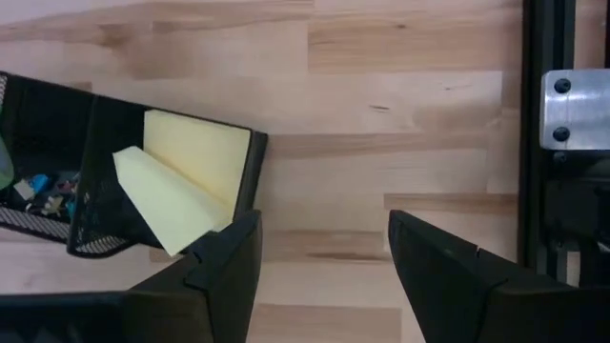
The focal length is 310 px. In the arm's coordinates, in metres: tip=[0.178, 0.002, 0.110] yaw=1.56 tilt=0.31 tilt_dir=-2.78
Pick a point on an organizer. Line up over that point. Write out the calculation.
Organizer: at (67, 125)
Where the gripper would land: (337, 183)
Offset right in the picture ≈ -0.207 m
Offset up in the picture ≈ 0.044 m
Picture right, in the arm's axes = (cos(yaw), sin(yaw)) = (cos(1.56), sin(1.56)) = (0.011, 1.000)
Picture up, in the arm's axes = (-sin(yaw), cos(yaw)) = (-1.000, 0.011)
Move = offset right × picture right + offset up × picture up = -0.207 × (0.011, 1.000) + 0.044 × (-1.000, 0.011) = (-0.046, -0.207) m
Goal = tip + move = (0.178, 0.002) + (-0.046, -0.207) = (0.132, -0.205) m
Distance to move = √((-0.046)² + (-0.207)²) = 0.212 m
Lined up already (within 0.02 m)? 0.212 ≥ 0.02, so no
